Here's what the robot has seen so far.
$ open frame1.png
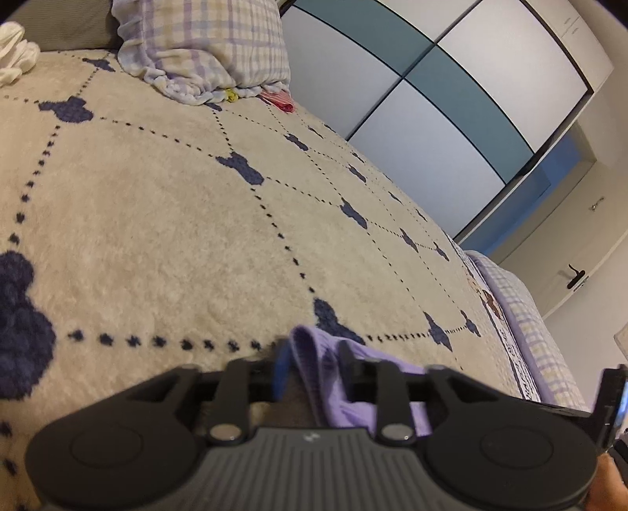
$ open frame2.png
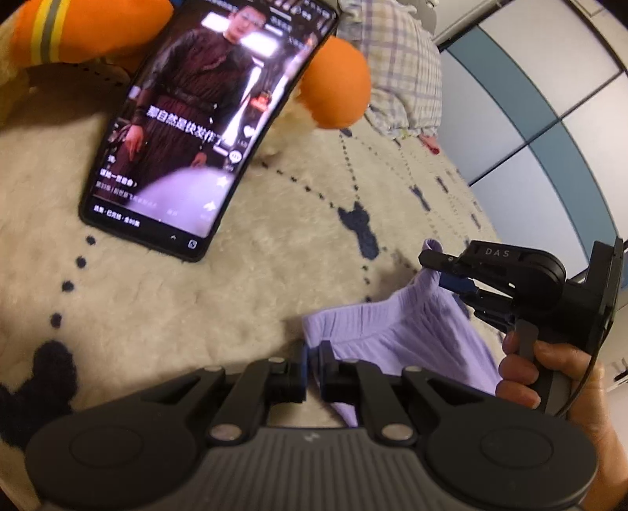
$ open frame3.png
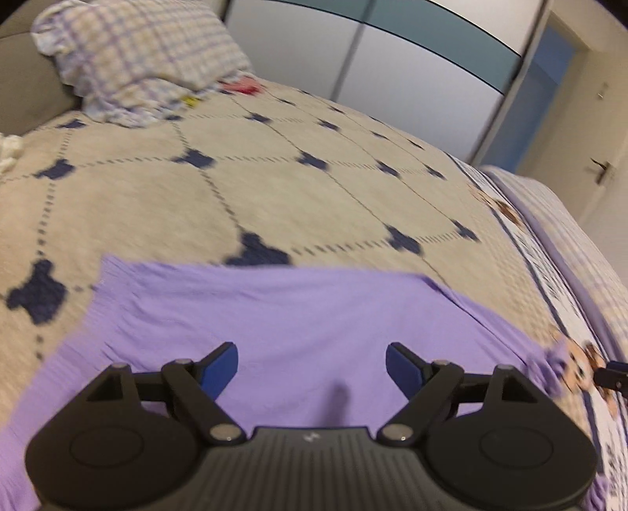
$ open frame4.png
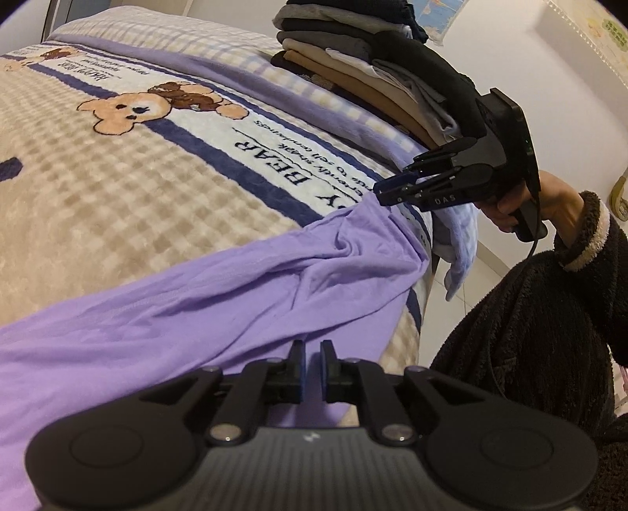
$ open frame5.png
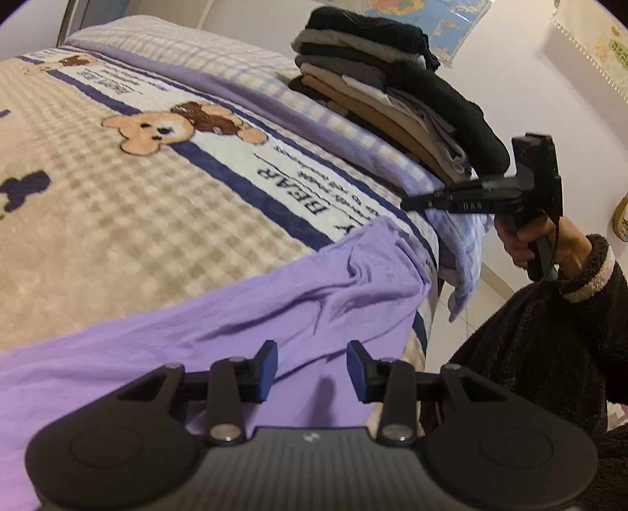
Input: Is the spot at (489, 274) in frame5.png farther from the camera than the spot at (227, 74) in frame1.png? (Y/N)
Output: Y
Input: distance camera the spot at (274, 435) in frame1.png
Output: about 61 mm
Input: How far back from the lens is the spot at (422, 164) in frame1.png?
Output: about 1478 mm
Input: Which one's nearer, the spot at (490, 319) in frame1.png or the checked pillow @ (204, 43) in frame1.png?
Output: the checked pillow @ (204, 43) in frame1.png
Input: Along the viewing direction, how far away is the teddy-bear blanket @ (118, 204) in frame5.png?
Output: about 208 mm
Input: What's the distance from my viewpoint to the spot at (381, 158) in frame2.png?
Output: about 456 mm
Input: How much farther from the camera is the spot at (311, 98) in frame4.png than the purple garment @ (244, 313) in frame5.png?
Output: 244 mm
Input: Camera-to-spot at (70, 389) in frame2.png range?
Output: about 78 mm
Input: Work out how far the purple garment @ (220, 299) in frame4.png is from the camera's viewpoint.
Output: about 168 mm
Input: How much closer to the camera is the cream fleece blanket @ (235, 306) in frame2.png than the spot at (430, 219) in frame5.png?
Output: 356 mm
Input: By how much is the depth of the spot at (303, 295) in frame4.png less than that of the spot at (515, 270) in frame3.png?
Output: 276 mm
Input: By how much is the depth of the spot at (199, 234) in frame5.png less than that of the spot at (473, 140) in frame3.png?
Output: 1179 mm
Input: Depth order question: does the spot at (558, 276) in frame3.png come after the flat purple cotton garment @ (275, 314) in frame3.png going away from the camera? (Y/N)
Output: Y
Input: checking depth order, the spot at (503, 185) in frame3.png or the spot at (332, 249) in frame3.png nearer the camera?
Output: the spot at (332, 249) in frame3.png
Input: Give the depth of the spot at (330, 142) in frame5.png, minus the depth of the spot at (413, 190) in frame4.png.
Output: 191 mm
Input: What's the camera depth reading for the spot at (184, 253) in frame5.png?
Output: about 209 mm
